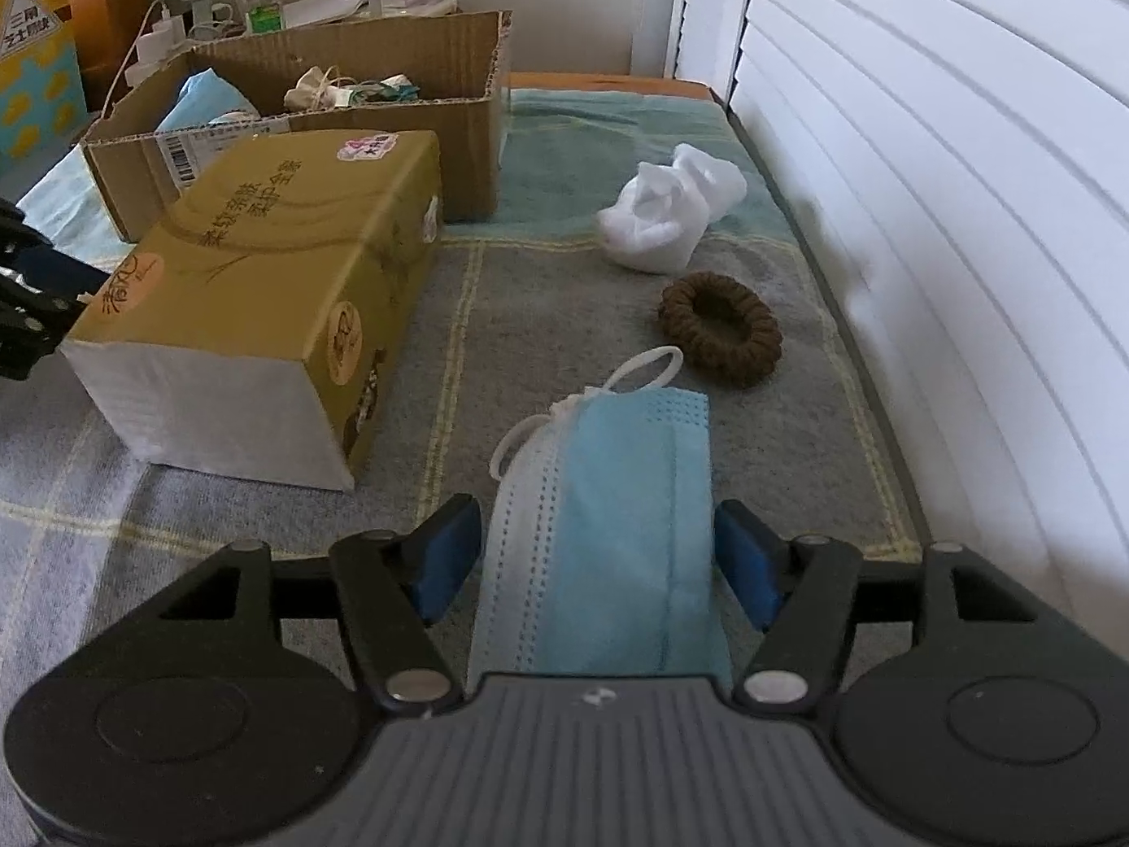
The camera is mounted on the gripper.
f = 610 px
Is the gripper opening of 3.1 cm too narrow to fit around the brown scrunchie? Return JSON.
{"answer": true}
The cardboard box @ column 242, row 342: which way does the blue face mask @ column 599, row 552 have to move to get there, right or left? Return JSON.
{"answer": "left"}
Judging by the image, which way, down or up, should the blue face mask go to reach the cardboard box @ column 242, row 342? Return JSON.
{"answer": "up"}
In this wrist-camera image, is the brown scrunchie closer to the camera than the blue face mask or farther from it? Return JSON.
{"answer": "farther"}
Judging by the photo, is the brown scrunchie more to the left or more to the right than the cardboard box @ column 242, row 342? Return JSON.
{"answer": "right"}
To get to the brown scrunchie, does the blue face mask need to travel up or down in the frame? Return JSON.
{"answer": "up"}
